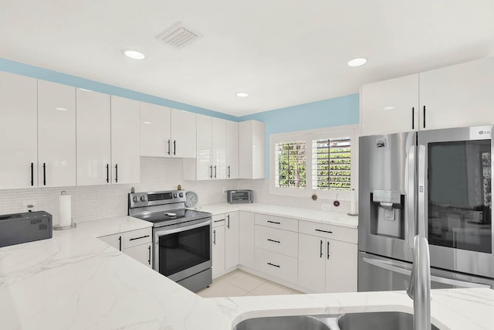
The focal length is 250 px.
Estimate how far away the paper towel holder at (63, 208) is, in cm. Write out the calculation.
Endpoints: (65, 190), (65, 229)
True size ≈ 36.3 cm
Size in the image = 229 - 190 = 39 px
Distance = focal length * true size / size in the image = 250 * 36.3 / 39 = 232.7 cm
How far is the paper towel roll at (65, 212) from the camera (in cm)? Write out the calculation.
Endpoints: (65, 194), (65, 226)
True size ≈ 29.7 cm
Size in the image = 226 - 194 = 32 px
Distance = focal length * true size / size in the image = 250 * 29.7 / 32 = 232.0 cm
